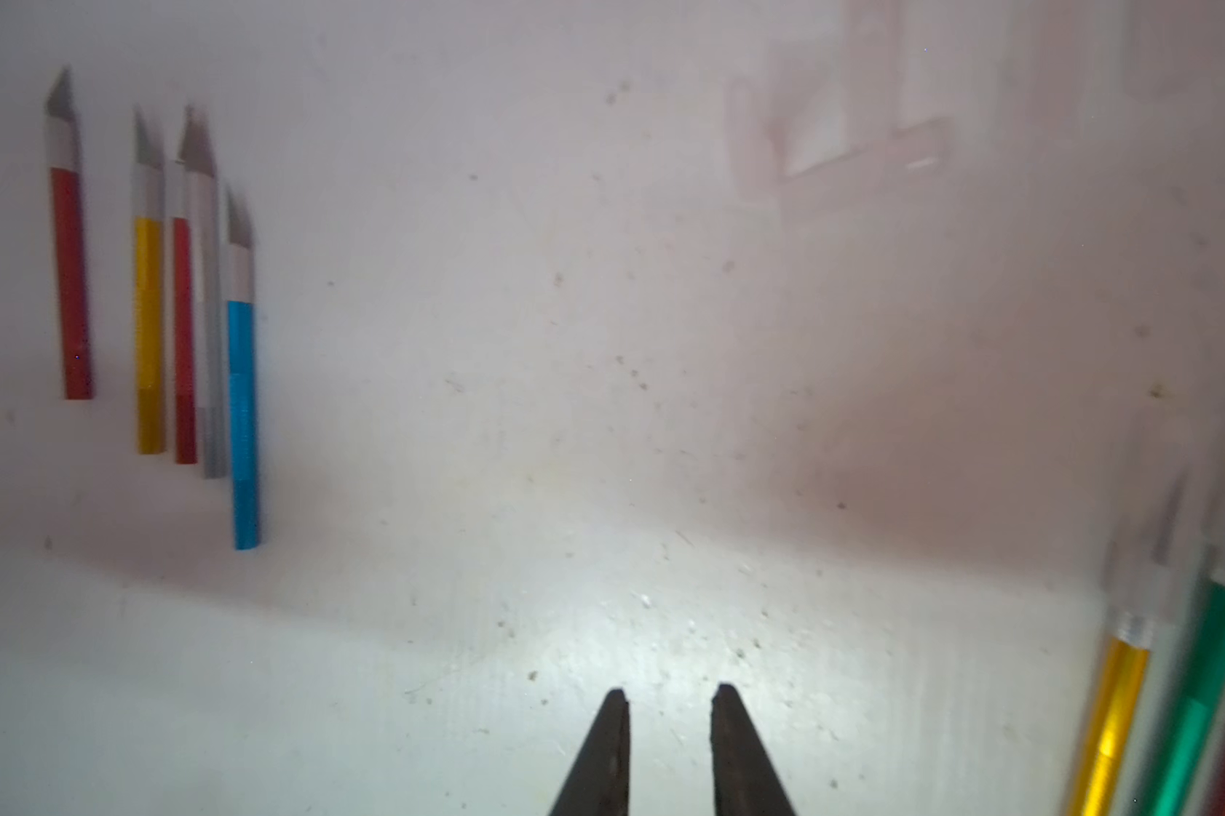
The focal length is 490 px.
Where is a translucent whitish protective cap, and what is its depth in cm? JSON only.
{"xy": [1152, 558], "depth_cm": 12.7}
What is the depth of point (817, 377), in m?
0.145
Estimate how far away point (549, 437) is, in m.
0.168
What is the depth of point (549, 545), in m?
0.170
